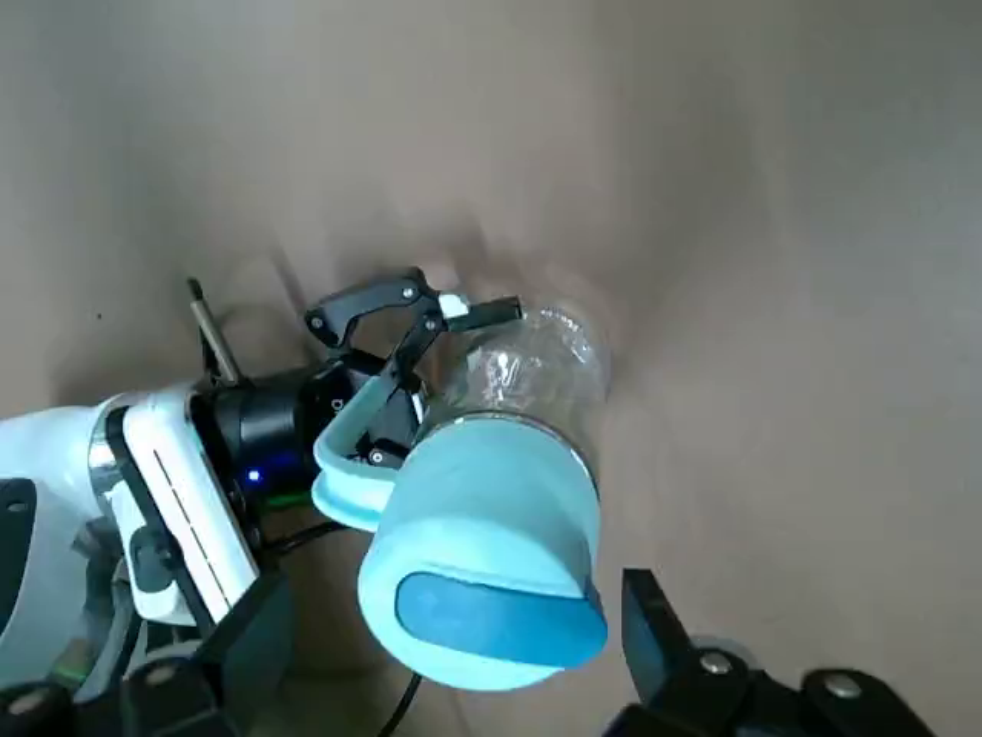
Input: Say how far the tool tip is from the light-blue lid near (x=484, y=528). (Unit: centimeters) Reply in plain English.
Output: Something like 2.5 cm.
